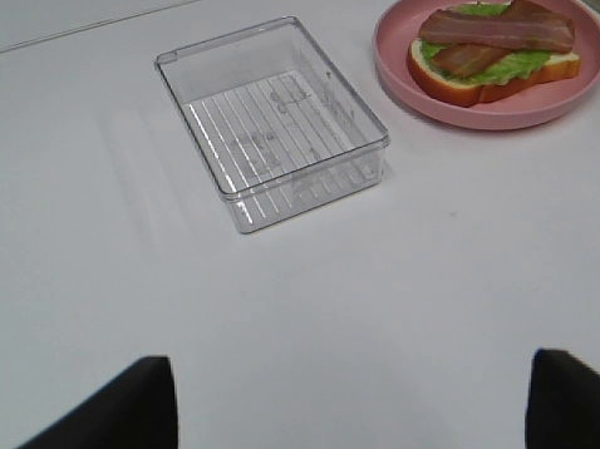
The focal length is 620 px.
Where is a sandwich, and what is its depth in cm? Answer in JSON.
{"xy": [478, 53], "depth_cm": 54.6}
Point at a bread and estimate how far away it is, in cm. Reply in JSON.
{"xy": [458, 92], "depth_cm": 53.5}
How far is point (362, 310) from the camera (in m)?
0.419
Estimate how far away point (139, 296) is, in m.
0.433
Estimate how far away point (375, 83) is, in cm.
57.9
